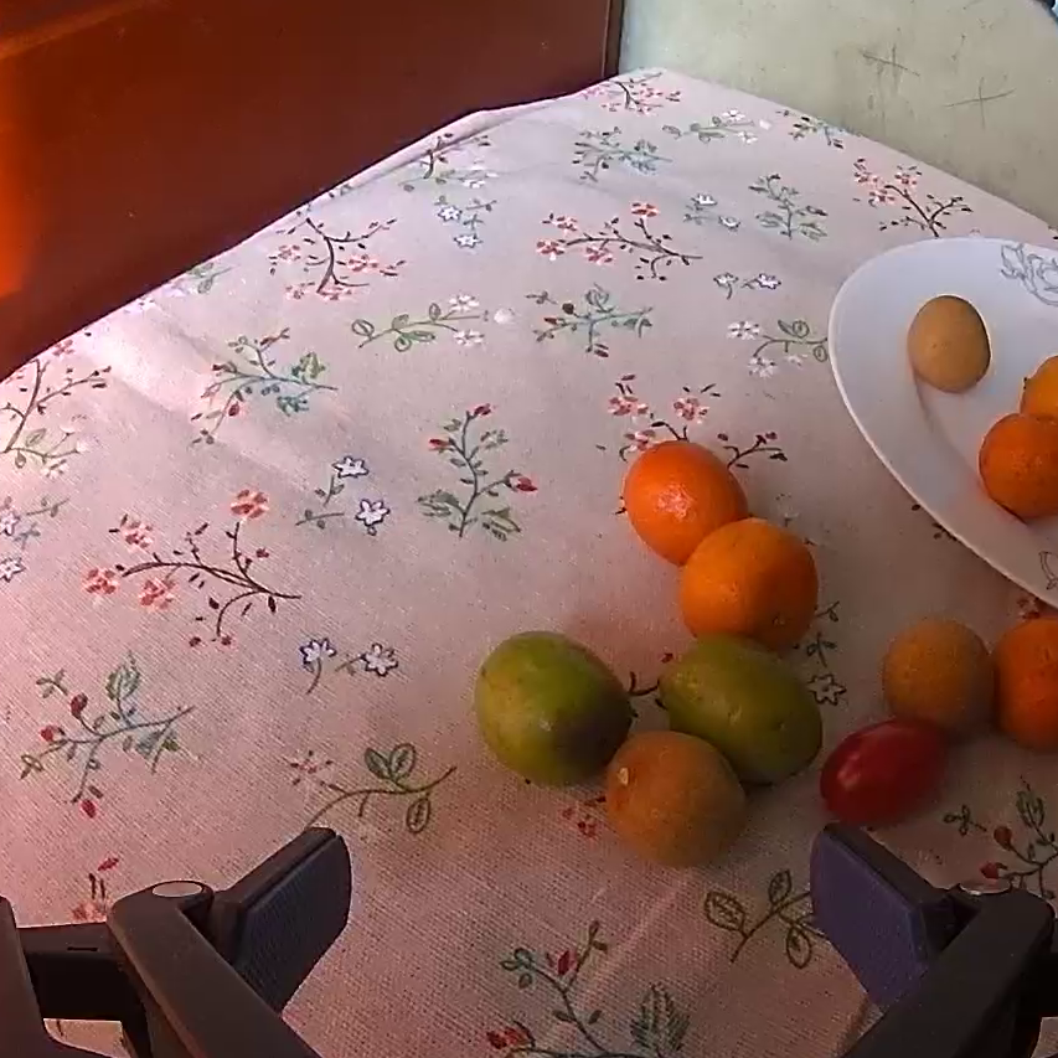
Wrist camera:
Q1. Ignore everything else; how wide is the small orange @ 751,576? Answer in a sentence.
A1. I'd say 3.2 centimetres.

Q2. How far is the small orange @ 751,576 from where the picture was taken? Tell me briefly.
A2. Approximately 20.0 centimetres.

